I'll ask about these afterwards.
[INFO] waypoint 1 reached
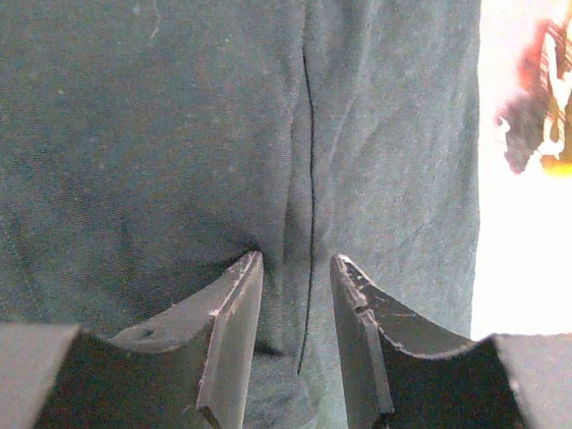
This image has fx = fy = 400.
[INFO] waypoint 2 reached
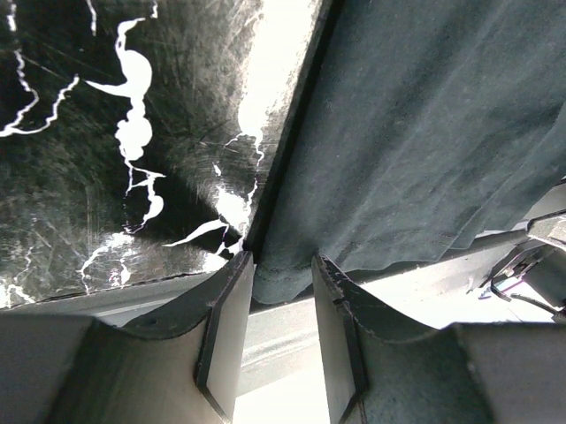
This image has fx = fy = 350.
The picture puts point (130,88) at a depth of 8.0 centimetres.
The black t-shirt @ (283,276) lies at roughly 16.9 centimetres from the camera.
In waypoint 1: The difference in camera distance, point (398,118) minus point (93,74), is 5.3 centimetres.
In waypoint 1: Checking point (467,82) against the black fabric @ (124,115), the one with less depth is the black fabric @ (124,115).
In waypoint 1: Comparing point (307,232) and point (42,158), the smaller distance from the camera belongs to point (42,158).
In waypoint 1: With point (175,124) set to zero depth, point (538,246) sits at 11.9 centimetres.
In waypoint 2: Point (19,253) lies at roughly 9.5 centimetres from the camera.
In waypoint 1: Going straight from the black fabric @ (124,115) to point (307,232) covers 7.7 centimetres.
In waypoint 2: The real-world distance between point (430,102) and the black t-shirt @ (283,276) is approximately 10.0 centimetres.
